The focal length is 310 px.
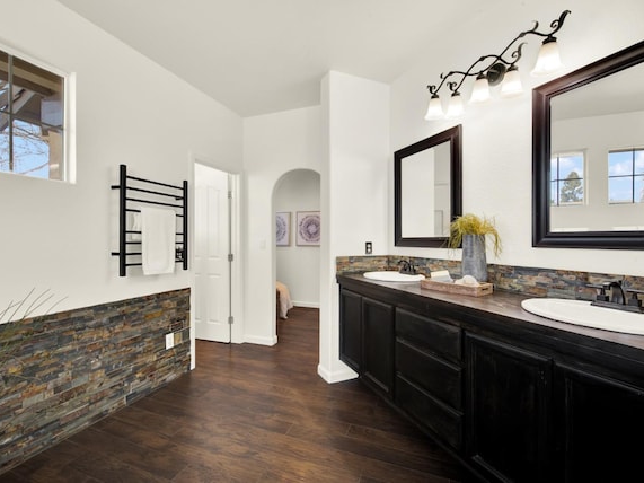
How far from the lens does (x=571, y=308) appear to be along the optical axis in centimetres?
138

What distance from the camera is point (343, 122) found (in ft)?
9.08

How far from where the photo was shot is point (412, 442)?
188 cm

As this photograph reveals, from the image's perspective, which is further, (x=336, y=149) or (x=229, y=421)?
(x=336, y=149)

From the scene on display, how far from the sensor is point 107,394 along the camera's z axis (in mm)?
2208

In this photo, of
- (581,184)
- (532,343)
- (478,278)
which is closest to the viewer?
(532,343)

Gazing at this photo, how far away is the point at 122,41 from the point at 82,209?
1314 mm

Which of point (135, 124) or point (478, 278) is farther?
point (135, 124)

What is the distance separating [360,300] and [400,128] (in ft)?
5.21

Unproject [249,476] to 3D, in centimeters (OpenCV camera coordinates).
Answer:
(-38, 124, 162)

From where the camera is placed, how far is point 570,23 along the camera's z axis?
154 centimetres

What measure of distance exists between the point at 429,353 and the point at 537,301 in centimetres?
59

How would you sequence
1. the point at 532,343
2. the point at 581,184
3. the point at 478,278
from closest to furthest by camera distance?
the point at 532,343
the point at 581,184
the point at 478,278

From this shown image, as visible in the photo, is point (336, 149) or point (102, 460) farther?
point (336, 149)

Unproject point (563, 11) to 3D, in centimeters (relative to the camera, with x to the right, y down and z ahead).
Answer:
(123, -117, 157)

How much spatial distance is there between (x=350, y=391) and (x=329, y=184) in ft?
5.77

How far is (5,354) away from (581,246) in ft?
10.00

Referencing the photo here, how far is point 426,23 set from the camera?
2113mm

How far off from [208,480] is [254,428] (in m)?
0.47

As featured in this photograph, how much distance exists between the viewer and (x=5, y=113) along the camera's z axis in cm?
174

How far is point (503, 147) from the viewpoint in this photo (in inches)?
74.5

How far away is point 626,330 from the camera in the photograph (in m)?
0.99

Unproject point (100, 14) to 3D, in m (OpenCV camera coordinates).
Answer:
(-1.45, -1.49, 2.01)
